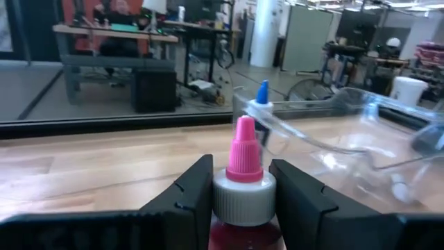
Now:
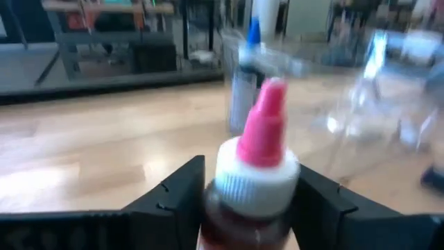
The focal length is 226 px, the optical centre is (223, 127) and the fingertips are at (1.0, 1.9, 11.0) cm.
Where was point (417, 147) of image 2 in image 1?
[409, 202]
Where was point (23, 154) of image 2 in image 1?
[36, 192]
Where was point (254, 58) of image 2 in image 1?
[261, 117]
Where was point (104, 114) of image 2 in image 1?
[111, 151]
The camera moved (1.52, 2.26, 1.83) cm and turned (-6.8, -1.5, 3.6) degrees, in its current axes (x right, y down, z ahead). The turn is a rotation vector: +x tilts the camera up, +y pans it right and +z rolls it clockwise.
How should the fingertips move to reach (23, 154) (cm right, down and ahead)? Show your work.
Match in image 1: (36, 192)
Lens distortion: small
With the camera's turn undone = (36, 192) rotated by (6.8, 1.5, -3.6) degrees = (54, 174)
Parallax in x = 54 - 23 = 31 px
Pixels from centre = 54 - 223 = -169 px
Depth = (focal length * move right - pixels from centre * move ahead) / parallax = (226 * 1.52 - (-169) * 1.83) / 31 = (343.52 - (-309.27)) / 31 = 652.79 / 31 = 21.1 cm
Right of the camera: about -19.1 cm
Down from the camera: about 2.6 cm
Offset = (right, down, depth) - fingertips = (-19.1, 2.6, 21.1) - (1.0, 1.9, 11.0) = (-20.1, 0.7, 10.1) cm
Would closing now pinch that exact spot? no
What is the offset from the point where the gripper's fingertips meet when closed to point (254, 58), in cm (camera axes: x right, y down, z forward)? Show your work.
Match in image 1: (261, 117)
Lens distortion: small
With the camera's turn undone = (261, 117) rotated by (6.8, 1.5, -3.6) degrees = (266, 87)
Parallax in y = 87 - 58 = 29 px
Pixels from centre = 87 - 127 = -40 px
Depth = (focal length * move down - pixels from centre * move ahead) / parallax = (226 * 2.26 - (-40) * 1.83) / 29 = (510.76 - (-73.2)) / 29 = 583.96 / 29 = 20.1 cm
Right of the camera = (x - centre x) * depth / focal length = (254 - 223) * 20.1 / 226 = 2.8 cm
Down from the camera = (y - centre y) * depth / focal length = (58 - 127) * 20.1 / 226 = -6.1 cm
Offset = (right, down, depth) - fingertips = (2.8, -6.1, 20.1) - (1.0, 1.9, 11.0) = (1.8, -8.0, 9.1) cm
Would closing now pinch that exact spot? no
